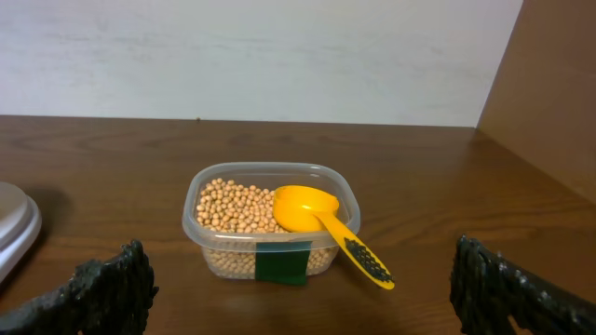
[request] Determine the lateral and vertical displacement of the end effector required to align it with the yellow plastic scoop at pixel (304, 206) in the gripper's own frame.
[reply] right by 0.8 cm / down by 8.3 cm
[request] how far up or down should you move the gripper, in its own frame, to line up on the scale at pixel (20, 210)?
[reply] down by 8.8 cm
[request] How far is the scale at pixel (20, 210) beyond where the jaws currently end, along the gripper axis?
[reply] 17.0 cm
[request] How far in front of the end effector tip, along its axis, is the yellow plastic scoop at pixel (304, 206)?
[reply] 17.4 cm
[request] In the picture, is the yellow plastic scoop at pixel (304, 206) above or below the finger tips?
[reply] above
